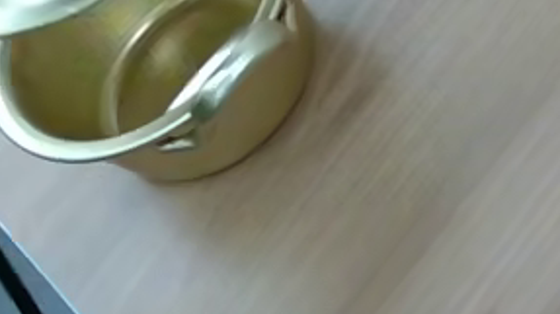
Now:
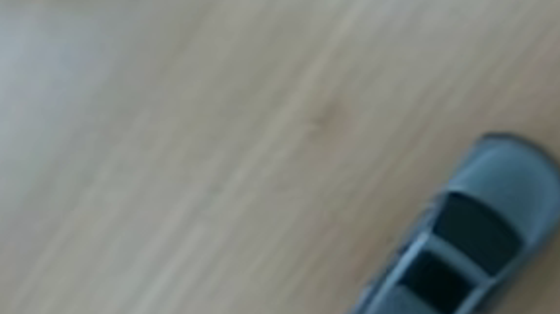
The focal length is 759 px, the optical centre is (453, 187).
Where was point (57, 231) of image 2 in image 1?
out of view
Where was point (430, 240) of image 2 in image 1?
out of view
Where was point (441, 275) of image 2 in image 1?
out of view
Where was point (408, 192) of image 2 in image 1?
out of view
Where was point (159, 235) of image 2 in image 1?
out of view
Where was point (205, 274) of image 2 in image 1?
out of view
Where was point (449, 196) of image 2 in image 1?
out of view
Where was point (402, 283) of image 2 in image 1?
out of view
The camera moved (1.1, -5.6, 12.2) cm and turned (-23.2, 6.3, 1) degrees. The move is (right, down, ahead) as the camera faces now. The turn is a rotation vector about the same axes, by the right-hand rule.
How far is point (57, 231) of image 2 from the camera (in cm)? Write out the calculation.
Same point in image 1: out of view, so can't triangulate
Depth by eye ≈ 20.7 cm
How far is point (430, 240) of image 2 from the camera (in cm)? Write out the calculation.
Same point in image 1: out of view, so can't triangulate
Depth by eye ≈ 16.9 cm
